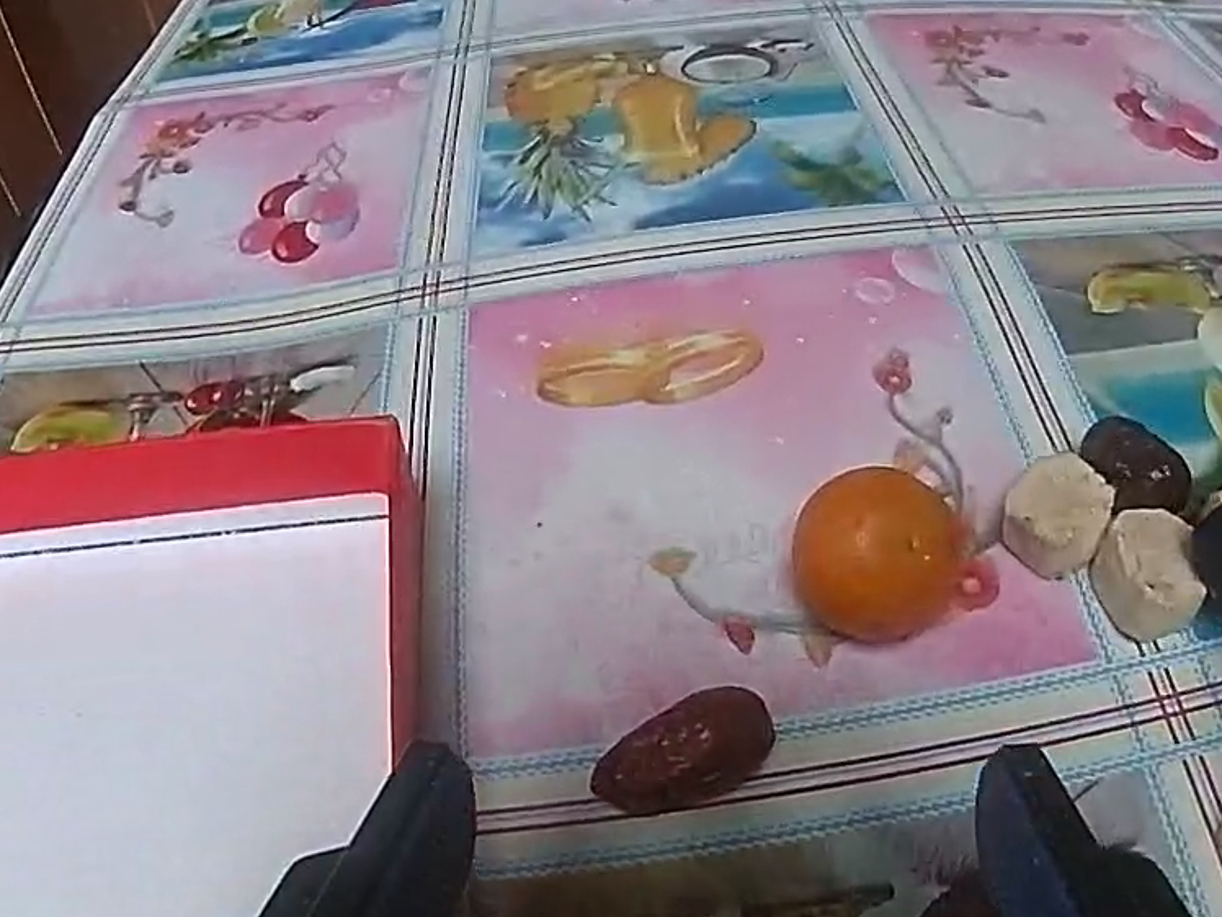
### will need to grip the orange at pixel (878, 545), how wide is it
approx. 32 mm

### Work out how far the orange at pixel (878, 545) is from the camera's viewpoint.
approx. 178 mm

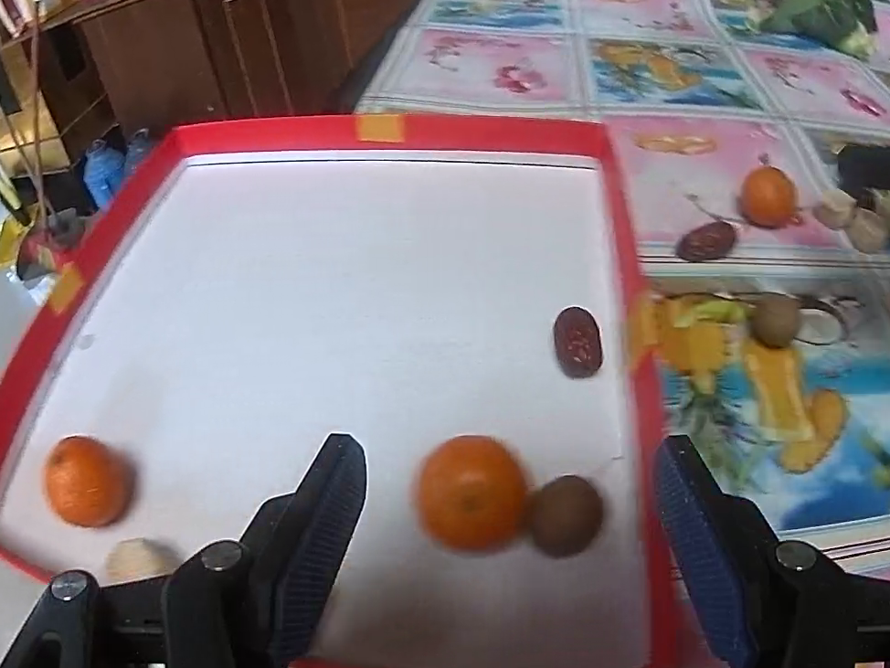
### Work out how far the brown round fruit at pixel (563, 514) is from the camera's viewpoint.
approx. 157 mm

